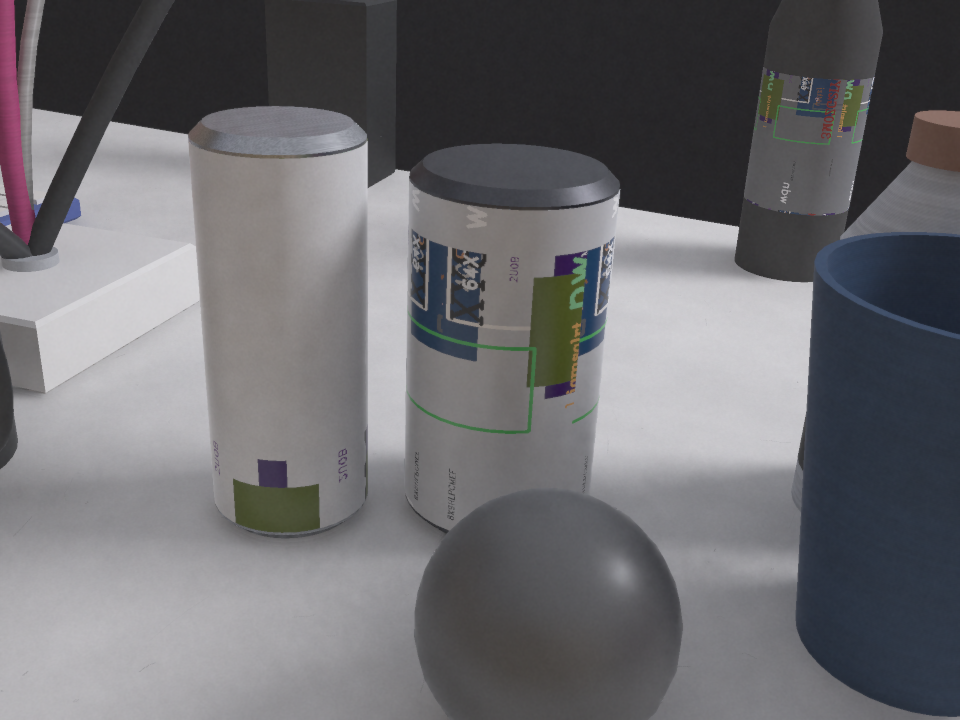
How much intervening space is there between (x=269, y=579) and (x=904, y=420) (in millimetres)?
193

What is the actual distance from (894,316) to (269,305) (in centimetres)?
17.2

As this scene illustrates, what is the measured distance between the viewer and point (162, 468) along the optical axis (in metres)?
0.385

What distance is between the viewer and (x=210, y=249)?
12.18 inches

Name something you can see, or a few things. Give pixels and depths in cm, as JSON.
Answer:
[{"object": "can", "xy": [504, 323], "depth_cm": 31.2}]

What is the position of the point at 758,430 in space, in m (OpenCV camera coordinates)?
(0.116, 0.029, 0.433)

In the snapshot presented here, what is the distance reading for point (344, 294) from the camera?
319 mm

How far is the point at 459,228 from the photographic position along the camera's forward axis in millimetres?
304

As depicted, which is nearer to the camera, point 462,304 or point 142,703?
point 142,703

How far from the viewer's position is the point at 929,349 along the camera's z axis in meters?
0.238

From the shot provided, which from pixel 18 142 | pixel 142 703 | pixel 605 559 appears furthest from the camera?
pixel 18 142

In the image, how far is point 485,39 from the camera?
107.9cm

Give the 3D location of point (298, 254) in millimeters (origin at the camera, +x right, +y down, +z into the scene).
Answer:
(-53, -31, 304)

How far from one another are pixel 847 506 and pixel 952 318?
0.078m

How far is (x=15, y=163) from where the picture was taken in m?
0.474

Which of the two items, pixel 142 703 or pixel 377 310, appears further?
pixel 377 310

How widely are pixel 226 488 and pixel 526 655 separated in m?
0.149

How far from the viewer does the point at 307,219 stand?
30.1cm
